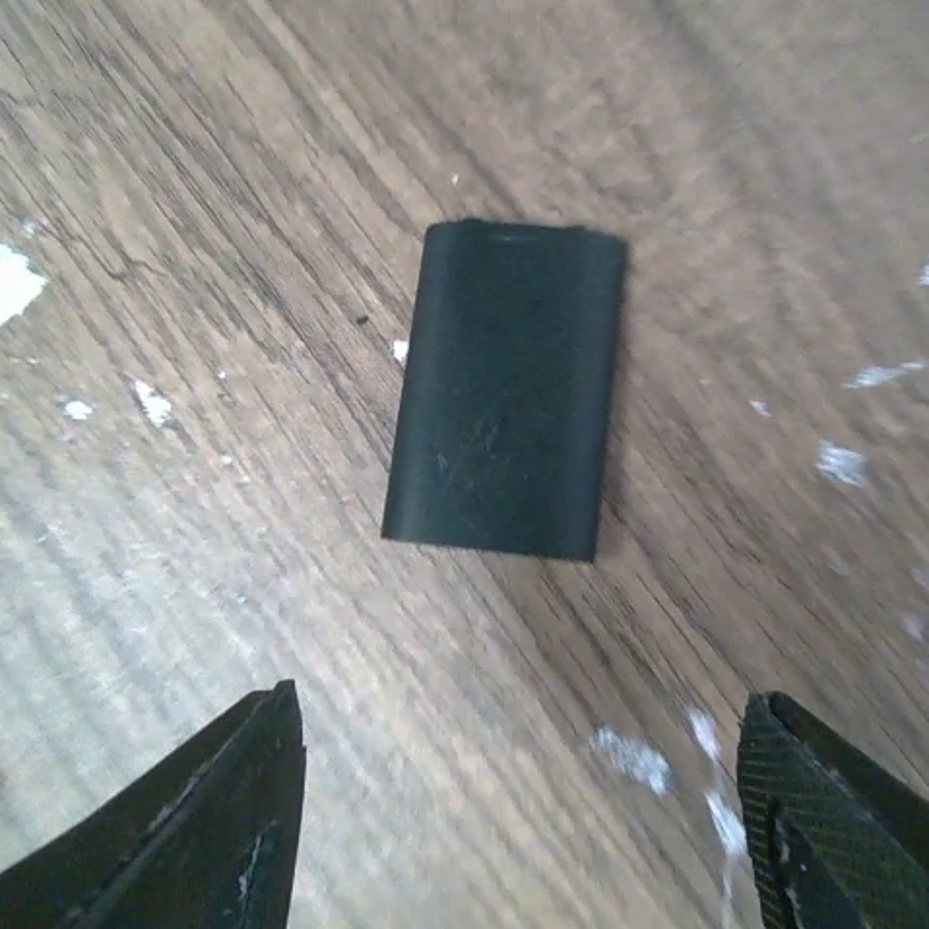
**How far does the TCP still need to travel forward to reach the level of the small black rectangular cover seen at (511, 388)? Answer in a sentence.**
For the fingertips to be even with the small black rectangular cover seen at (511, 388), the arm must advance 61 millimetres.

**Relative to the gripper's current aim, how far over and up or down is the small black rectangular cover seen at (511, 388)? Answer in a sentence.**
The lateral and vertical move bringing the gripper in line with the small black rectangular cover seen at (511, 388) is 5 millimetres left and 25 millimetres up.

